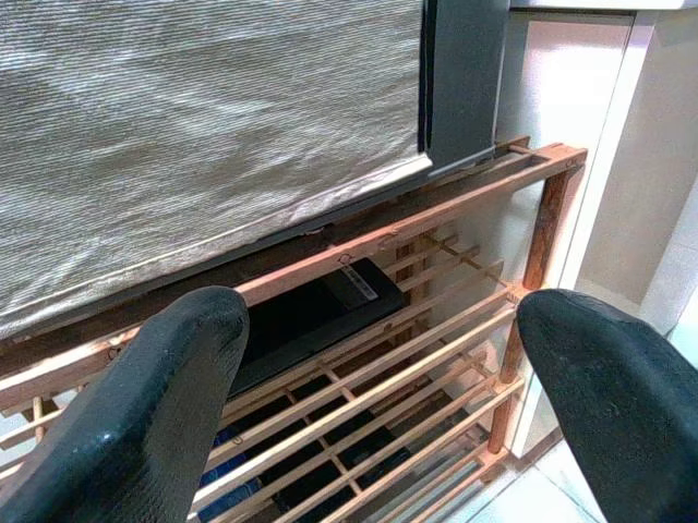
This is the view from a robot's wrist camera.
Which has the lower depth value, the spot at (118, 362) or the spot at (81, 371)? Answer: the spot at (118, 362)
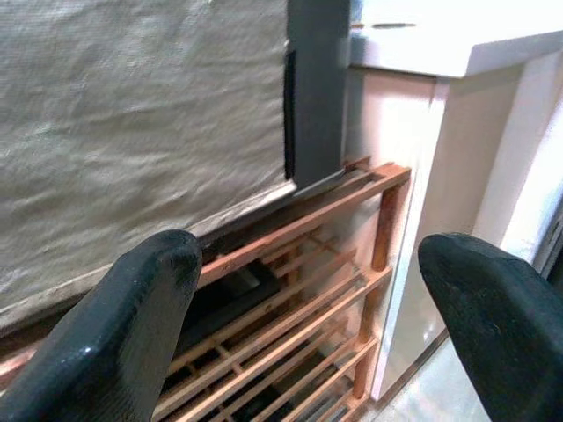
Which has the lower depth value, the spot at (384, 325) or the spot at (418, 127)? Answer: the spot at (418, 127)
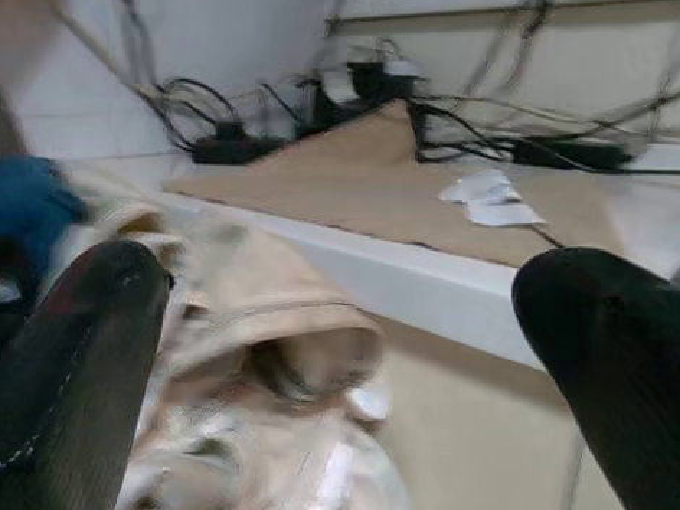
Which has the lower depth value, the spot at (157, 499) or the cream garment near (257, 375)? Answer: the spot at (157, 499)
